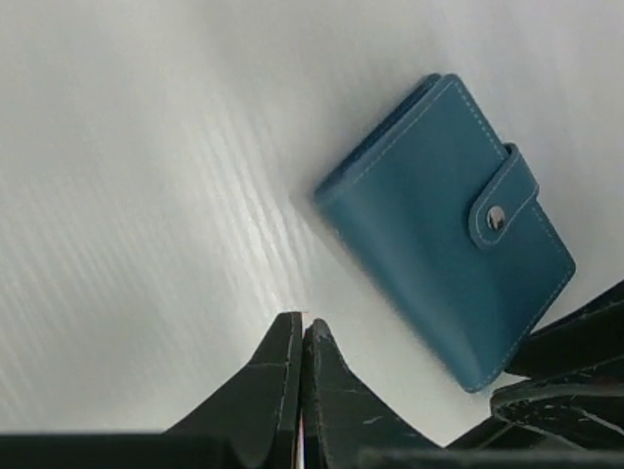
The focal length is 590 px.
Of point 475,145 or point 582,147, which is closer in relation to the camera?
point 475,145

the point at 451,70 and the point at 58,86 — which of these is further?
the point at 451,70

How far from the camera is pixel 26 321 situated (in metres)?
0.178

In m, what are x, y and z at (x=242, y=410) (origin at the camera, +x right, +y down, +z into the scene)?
(-0.010, 0.026, 0.086)

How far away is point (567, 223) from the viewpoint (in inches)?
10.74

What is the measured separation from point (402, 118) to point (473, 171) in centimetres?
3.7

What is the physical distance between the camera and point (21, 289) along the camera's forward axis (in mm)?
177

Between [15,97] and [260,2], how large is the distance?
0.088m

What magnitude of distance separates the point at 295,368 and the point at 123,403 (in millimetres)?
107

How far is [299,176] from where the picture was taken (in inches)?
8.51

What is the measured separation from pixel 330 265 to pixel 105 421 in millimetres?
95

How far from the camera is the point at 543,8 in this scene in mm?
265

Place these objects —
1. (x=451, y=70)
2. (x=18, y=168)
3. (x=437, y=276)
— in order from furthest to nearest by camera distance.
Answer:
(x=451, y=70), (x=437, y=276), (x=18, y=168)

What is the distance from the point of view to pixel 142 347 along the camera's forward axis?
193 mm

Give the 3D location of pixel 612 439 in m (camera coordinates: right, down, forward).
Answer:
(0.109, 0.074, 0.213)

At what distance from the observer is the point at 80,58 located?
18.4cm

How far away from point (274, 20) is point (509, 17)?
10.9 centimetres

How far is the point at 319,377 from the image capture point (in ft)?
0.330

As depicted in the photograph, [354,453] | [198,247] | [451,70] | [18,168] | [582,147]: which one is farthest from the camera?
[582,147]

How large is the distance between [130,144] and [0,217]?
0.045m

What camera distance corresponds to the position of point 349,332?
226mm

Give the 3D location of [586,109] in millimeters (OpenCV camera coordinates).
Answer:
(127, -57, 277)

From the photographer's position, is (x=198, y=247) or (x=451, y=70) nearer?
(x=198, y=247)
